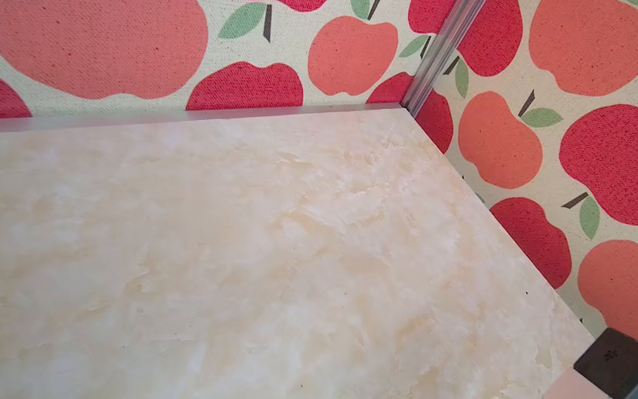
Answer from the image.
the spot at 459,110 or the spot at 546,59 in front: spot at 546,59
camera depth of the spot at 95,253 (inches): 13.2
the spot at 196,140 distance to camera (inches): 18.1
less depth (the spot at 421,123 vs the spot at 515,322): spot at 515,322
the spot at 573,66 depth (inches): 20.2
